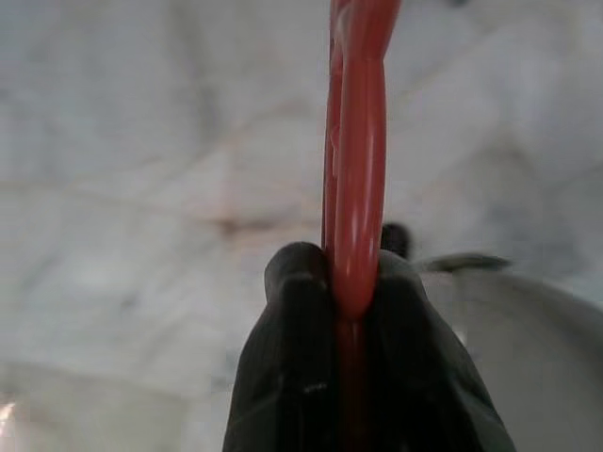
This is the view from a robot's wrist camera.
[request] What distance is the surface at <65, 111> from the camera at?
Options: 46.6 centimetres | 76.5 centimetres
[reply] 76.5 centimetres
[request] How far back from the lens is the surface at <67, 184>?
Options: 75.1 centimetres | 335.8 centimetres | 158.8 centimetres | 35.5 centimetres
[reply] 75.1 centimetres
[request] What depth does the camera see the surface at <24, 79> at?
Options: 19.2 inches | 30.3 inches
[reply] 30.3 inches
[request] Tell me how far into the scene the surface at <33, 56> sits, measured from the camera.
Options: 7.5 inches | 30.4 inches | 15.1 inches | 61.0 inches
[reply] 30.4 inches
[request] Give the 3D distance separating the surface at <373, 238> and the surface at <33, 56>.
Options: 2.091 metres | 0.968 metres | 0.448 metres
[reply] 0.968 metres
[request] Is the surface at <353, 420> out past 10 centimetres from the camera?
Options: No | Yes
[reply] No
